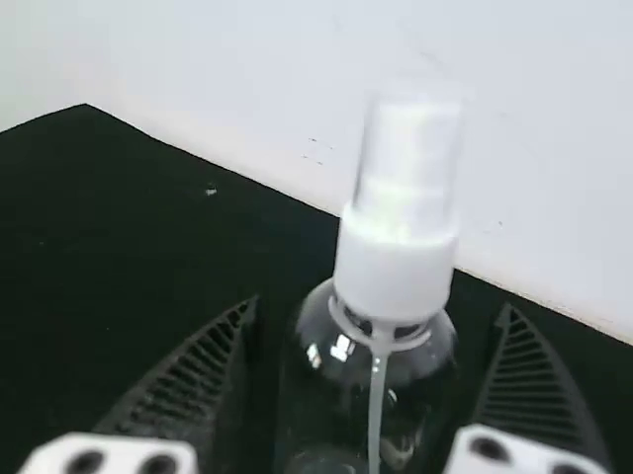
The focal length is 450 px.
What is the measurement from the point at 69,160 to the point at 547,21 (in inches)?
11.75

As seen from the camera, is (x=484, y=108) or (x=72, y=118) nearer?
(x=484, y=108)

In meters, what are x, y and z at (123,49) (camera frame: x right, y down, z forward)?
(-0.146, -0.142, 0.351)

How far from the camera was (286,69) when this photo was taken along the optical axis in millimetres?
283

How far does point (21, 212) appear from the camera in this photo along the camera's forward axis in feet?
0.878

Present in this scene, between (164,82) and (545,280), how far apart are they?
0.969 ft

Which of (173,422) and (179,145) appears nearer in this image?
(173,422)

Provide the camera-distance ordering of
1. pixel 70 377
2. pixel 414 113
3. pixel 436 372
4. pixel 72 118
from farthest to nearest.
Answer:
pixel 72 118 > pixel 70 377 > pixel 436 372 > pixel 414 113

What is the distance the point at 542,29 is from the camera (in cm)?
20.6

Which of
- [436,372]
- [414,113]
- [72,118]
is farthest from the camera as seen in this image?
[72,118]

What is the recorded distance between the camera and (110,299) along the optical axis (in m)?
0.221

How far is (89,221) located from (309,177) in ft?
0.462

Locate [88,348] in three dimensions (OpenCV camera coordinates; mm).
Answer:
(-98, 51, 200)

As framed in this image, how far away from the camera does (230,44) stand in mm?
297

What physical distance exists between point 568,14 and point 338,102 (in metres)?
0.125

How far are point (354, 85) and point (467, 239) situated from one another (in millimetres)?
113

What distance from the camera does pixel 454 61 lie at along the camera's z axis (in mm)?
232

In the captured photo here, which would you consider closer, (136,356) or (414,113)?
(414,113)

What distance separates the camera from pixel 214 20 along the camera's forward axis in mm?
294

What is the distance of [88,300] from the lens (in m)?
0.220

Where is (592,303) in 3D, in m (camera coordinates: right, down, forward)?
(0.153, 0.039, 0.243)

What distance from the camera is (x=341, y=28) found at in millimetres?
254

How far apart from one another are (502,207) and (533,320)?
0.062 metres
